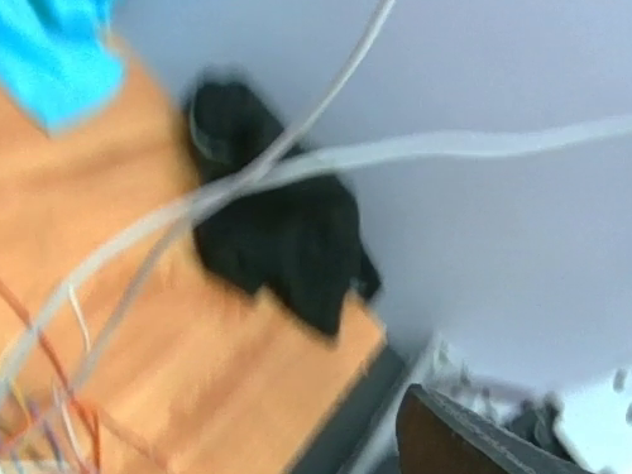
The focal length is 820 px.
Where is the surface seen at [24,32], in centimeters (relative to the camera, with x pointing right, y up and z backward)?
(-22.9, 16.2, -63.0)

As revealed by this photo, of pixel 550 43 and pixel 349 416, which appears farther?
pixel 550 43

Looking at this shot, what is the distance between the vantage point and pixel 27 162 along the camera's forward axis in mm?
551

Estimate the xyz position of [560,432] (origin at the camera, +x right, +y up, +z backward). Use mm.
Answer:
(127, -105, -457)

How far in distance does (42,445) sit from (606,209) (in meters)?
0.52

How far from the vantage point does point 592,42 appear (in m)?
0.71

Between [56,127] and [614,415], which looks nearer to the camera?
[614,415]

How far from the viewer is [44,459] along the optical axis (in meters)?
0.40

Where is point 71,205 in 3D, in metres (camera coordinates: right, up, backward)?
(-0.171, 0.022, -0.556)

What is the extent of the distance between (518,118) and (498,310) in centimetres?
17.3

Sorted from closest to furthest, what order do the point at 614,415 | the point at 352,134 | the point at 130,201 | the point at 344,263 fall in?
the point at 614,415
the point at 130,201
the point at 344,263
the point at 352,134

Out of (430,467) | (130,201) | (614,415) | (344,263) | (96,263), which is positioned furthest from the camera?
(344,263)

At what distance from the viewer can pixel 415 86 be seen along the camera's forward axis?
2.478ft

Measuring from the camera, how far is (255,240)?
65.8 cm

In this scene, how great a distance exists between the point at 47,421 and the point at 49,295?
9.4cm

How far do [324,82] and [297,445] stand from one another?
0.36 meters

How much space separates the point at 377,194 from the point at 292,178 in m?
0.13

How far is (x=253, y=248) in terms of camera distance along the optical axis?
65.2 cm

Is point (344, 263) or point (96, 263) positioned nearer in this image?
point (96, 263)

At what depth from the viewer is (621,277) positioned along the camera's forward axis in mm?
745

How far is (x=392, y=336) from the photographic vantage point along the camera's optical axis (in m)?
0.82

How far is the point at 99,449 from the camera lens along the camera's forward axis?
1.410ft

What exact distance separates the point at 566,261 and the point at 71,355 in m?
0.46
